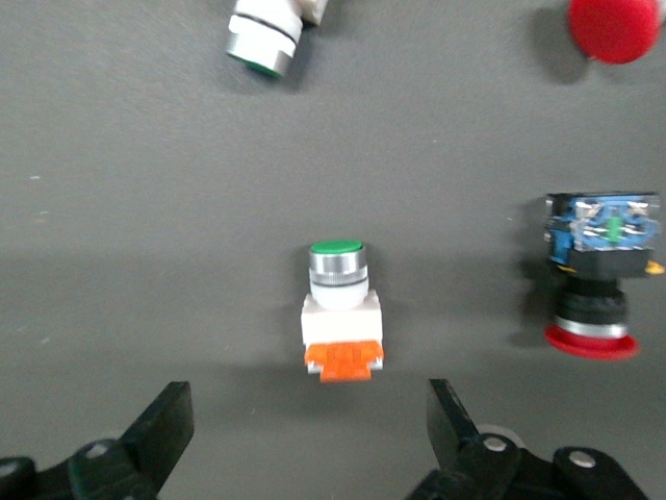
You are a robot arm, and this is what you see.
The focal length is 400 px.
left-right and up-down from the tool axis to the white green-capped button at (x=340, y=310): Right: 1.2cm and up: 3.5cm.
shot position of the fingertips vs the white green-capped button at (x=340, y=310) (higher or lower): Lower.
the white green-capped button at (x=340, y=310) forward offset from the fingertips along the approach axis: 2.3cm.
